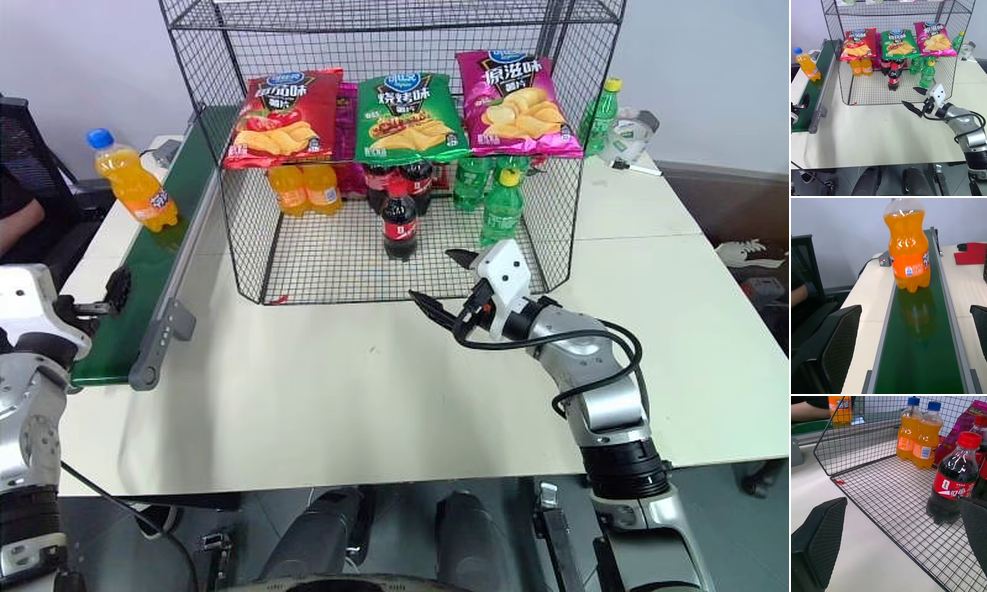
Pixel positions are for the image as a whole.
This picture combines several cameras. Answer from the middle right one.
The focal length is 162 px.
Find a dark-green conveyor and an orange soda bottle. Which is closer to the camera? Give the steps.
Dark-green conveyor: at (919, 353), depth: about 17.2 cm
Orange soda bottle: at (908, 251), depth: about 24.6 cm
Compare the depths: 17.2 < 24.6
Answer: dark-green conveyor
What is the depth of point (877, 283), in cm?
49.4
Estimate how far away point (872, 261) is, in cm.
65.7
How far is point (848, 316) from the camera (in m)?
0.081
